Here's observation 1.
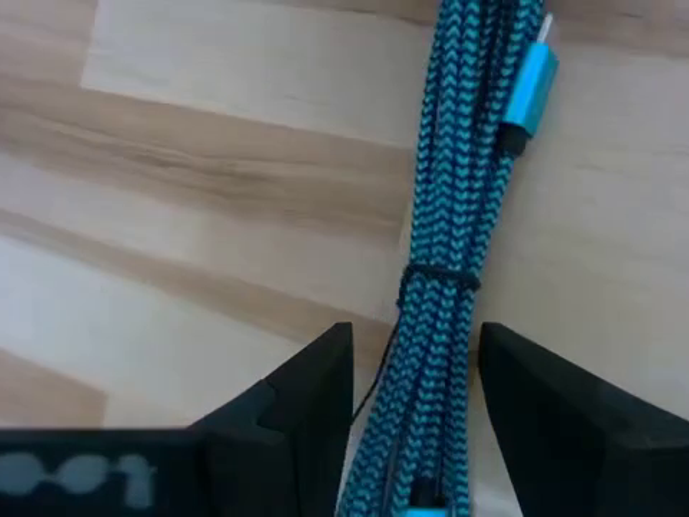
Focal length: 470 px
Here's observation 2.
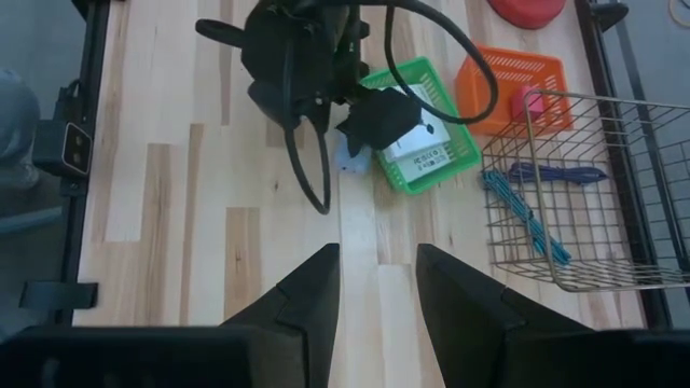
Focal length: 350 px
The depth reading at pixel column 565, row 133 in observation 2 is 54.1 cm.
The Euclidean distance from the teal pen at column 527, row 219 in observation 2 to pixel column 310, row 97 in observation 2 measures 31.1 cm.
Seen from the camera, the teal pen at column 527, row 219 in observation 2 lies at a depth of 43.3 cm.
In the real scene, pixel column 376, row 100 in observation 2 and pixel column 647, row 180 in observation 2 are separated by 49.7 cm, point to point.
